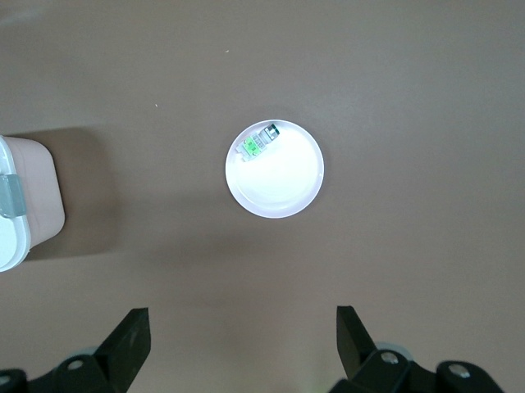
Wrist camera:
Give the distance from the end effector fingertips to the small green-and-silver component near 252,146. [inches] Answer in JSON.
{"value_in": 17.4}
